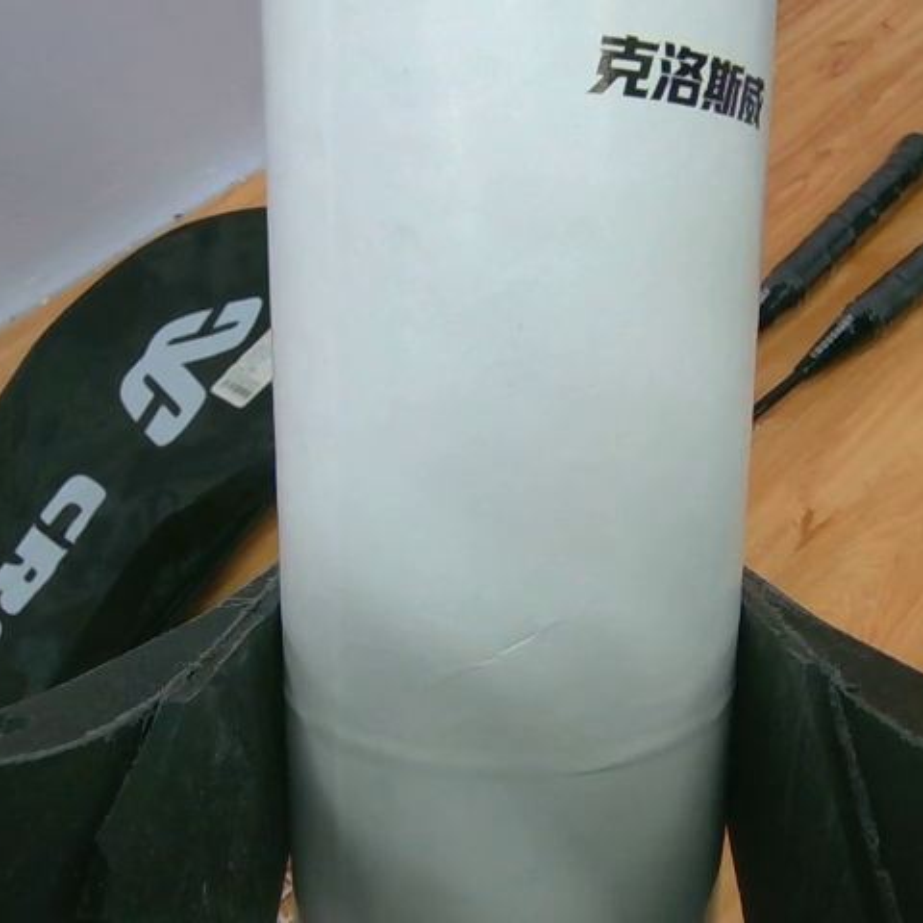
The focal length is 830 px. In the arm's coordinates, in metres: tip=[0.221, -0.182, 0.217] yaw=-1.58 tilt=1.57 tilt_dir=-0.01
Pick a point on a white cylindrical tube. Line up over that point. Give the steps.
White cylindrical tube: pixel (522, 143)
Spot straight below the gripper: (514, 566)
Error right in the image ≈ 0.017 m
Error up in the image ≈ -0.006 m (measured parallel to the ground, though from here the point appears above the landing spot)
Image right, in the arm's axes = (cos(yaw), sin(yaw)) = (cos(-1.58), sin(-1.58)) = (-0.009, -1.000)
Image up, in the arm's axes = (-sin(yaw), cos(yaw)) = (1.000, -0.009)
Move = error right * image right + error up * image up = 0.017 * (-0.009, -1.000) + (-0.006) * (1.000, -0.009) = (-0.006, -0.017) m
New position = tip + move = (0.221, -0.182) + (-0.006, -0.017) = (0.215, -0.199) m
Distance to move = sqrt((-0.006)^2 + (-0.017)^2) = 0.018 m
Lined up before the move (within 0.02 m)? 0.018 < 0.02, so yes
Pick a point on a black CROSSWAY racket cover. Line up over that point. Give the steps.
Black CROSSWAY racket cover: pixel (108, 491)
Spot straight below the gripper: (514, 566)
Error right in the image ≈ -0.264 m
Error up in the image ≈ 0.191 m
Image right, in the arm's axes = (cos(yaw), sin(yaw)) = (cos(-1.58), sin(-1.58)) = (-0.009, -1.000)
Image up, in the arm's axes = (-sin(yaw), cos(yaw)) = (1.000, -0.009)
Move = error right * image right + error up * image up = -0.264 * (-0.009, -1.000) + 0.191 * (1.000, -0.009) = (0.193, 0.262) m
New position = tip + move = (0.221, -0.182) + (0.193, 0.262) = (0.414, 0.080) m
Distance to move = sqrt(0.193^2 + 0.262^2) = 0.325 m
Lined up before the move (within 0.02 m)? 0.325 >= 0.02, so no
